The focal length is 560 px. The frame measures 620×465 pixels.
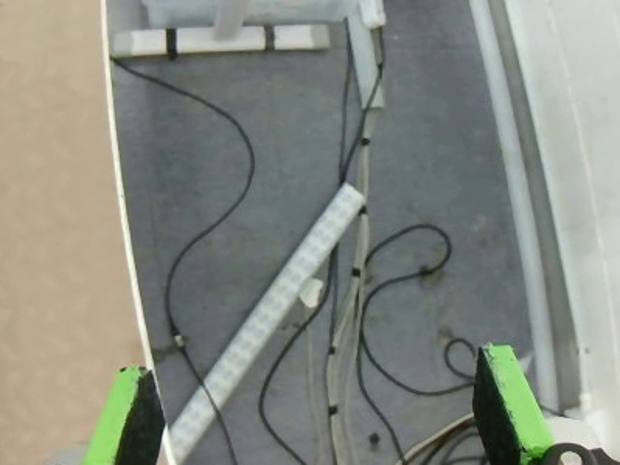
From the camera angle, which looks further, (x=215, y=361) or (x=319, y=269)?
(x=319, y=269)

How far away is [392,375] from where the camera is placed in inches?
49.39

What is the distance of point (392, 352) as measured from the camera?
126.2 centimetres

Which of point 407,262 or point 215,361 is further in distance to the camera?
point 407,262

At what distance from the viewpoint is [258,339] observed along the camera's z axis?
118.5 centimetres

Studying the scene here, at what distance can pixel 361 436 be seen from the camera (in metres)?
1.217

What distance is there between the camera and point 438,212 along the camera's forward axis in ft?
4.382

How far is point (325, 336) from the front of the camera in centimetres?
122.9

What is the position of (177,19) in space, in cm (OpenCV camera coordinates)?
(-29.9, -47.2, 117.8)

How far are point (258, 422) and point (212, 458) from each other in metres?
0.129

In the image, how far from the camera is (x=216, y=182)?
121.5cm

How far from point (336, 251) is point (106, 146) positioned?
0.970 metres

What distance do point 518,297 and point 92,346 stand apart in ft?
4.091

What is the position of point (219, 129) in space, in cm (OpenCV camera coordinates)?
(-20.1, -22.7, 123.2)

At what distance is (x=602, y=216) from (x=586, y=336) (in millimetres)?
305

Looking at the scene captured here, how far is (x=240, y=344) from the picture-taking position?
46.26 inches

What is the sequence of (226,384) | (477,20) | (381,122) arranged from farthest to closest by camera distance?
(477,20), (381,122), (226,384)

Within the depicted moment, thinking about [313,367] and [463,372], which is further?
[463,372]

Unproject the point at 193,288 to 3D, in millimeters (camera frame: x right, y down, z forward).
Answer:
(-247, 118, 1173)

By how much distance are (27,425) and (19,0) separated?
0.256 metres

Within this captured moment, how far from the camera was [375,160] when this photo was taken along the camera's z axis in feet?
4.307

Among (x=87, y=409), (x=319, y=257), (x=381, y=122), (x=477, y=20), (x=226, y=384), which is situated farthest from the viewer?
(x=477, y=20)

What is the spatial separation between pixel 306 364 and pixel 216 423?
0.769ft
